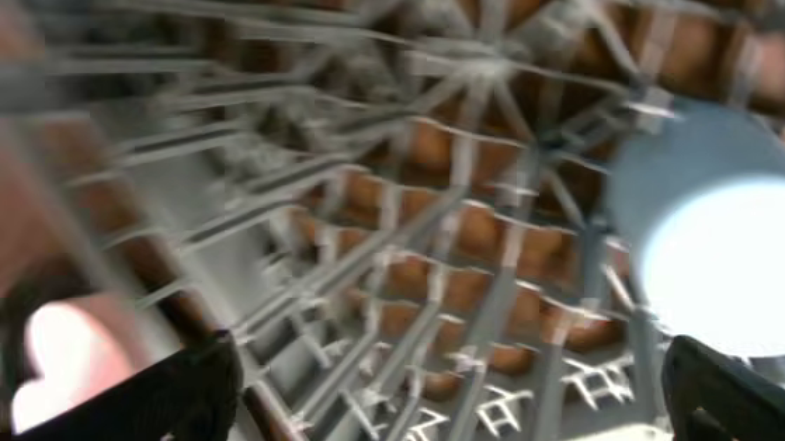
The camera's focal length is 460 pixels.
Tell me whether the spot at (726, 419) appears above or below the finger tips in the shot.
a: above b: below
b: below
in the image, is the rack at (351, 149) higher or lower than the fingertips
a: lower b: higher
b: higher
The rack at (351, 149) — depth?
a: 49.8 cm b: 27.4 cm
b: 27.4 cm
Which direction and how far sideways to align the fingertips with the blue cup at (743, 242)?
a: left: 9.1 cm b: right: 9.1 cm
b: right: 9.1 cm
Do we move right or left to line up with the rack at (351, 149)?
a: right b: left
b: left
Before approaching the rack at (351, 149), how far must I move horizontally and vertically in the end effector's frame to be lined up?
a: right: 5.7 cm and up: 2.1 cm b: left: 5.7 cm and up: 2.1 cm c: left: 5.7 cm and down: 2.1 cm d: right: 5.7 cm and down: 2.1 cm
c: left: 5.7 cm and down: 2.1 cm
